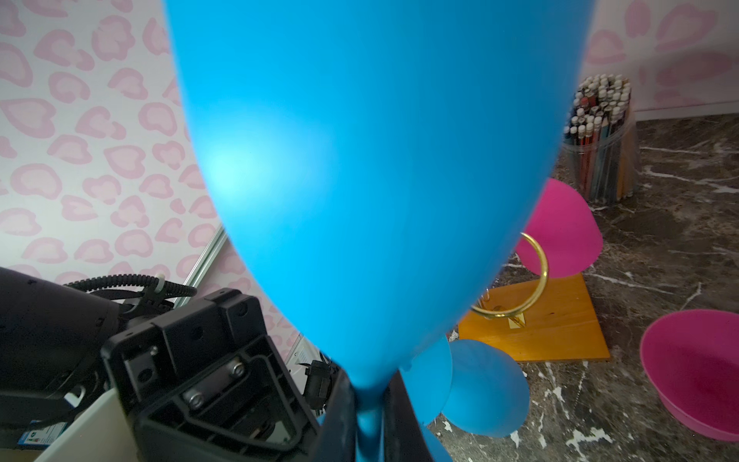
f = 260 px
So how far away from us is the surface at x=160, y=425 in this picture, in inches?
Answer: 4.3 inches
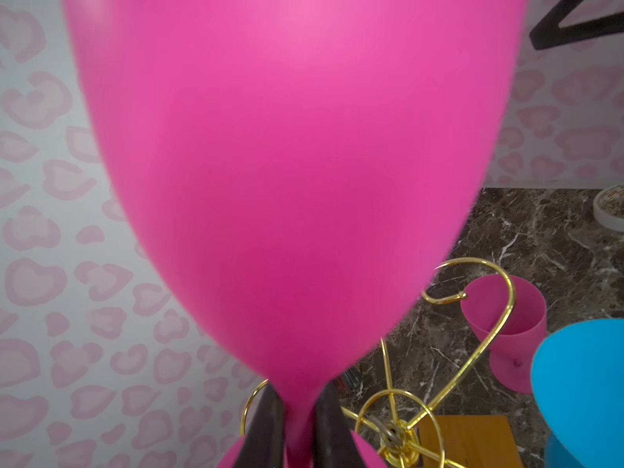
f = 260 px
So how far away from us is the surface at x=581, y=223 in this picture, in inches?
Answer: 20.1 inches
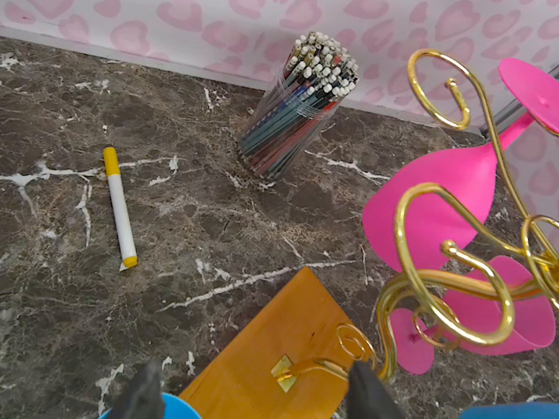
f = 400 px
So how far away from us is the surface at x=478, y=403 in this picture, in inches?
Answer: 22.5 inches
